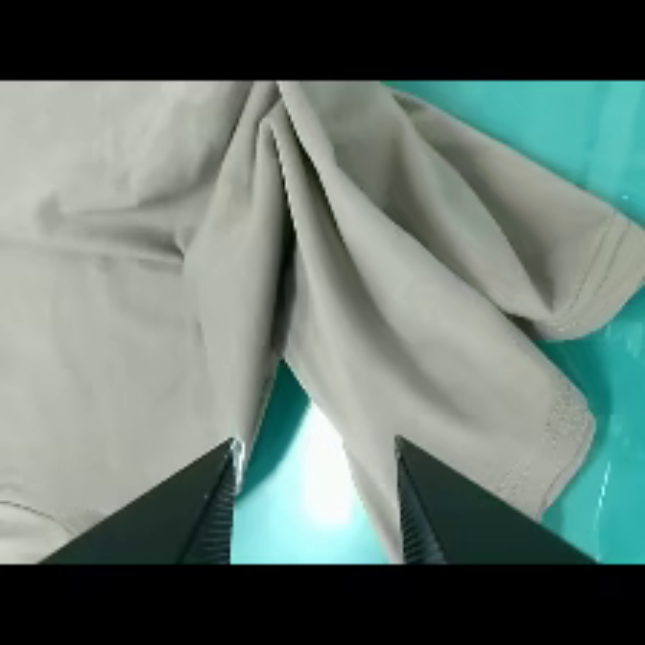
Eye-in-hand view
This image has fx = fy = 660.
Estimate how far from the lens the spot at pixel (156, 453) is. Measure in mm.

423 mm

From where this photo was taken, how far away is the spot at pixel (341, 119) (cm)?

31 cm

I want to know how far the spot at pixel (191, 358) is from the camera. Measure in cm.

41 cm

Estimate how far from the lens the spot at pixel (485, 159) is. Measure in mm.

305 mm

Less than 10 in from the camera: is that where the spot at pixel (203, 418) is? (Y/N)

N

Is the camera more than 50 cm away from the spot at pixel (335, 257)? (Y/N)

N

